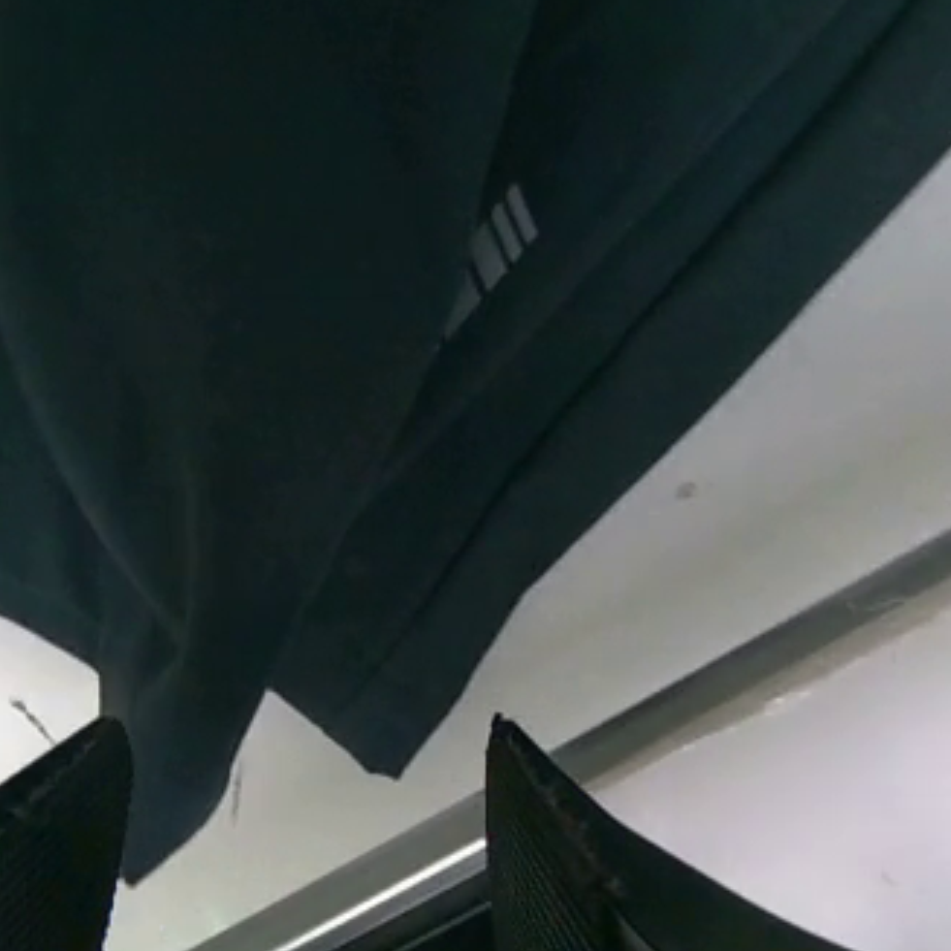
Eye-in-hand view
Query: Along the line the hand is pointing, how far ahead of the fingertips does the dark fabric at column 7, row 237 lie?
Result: 6.0 cm.
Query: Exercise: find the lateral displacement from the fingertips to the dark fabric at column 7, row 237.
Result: Left by 4.2 cm.
